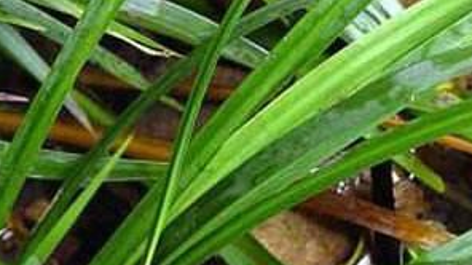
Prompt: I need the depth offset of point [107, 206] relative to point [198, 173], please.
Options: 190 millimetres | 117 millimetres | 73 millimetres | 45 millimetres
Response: 190 millimetres

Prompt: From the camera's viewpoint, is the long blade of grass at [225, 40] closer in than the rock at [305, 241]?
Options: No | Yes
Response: Yes

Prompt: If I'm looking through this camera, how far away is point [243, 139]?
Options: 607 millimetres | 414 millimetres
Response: 607 millimetres

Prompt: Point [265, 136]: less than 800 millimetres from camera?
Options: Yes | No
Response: Yes

